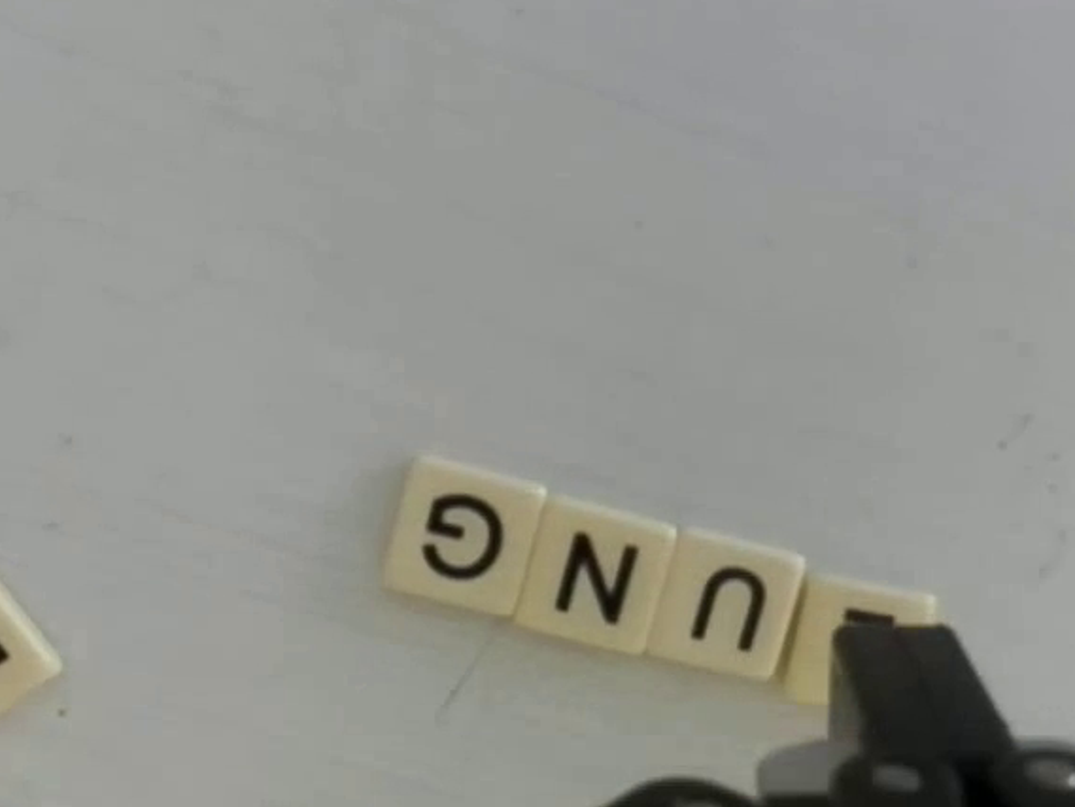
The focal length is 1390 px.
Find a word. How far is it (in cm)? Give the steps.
Pixel: (624, 583)
Endpoints: (643, 652), (676, 530)
Span in pixels = sqrt((676 - 643)^2 + (652 - 530)^2) = 126 px
Real span: about 1.8 cm
Depth = focal length * real span / span in pixels = 1390 * 1.8 / 126 = 19.9 cm
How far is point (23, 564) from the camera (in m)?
0.186
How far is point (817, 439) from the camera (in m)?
0.195
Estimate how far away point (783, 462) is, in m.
0.195
